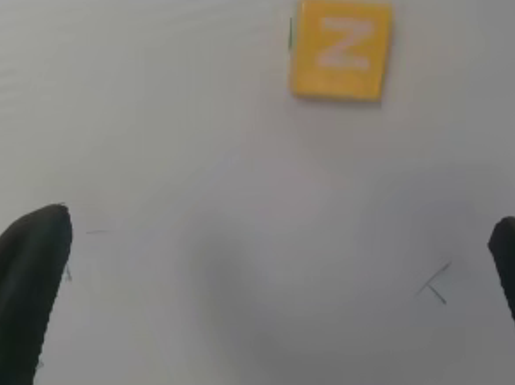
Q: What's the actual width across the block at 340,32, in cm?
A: 3.0 centimeters
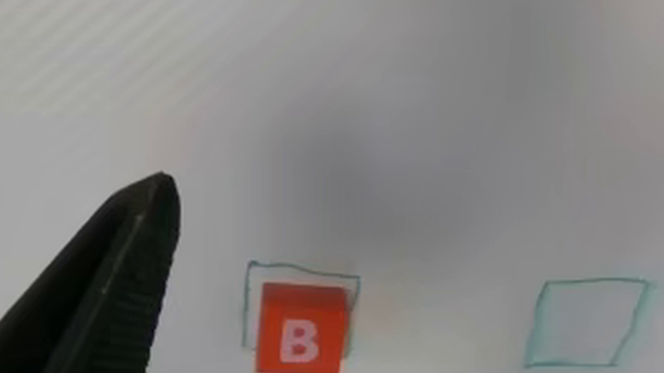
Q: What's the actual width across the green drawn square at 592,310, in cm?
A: 4.4 centimeters
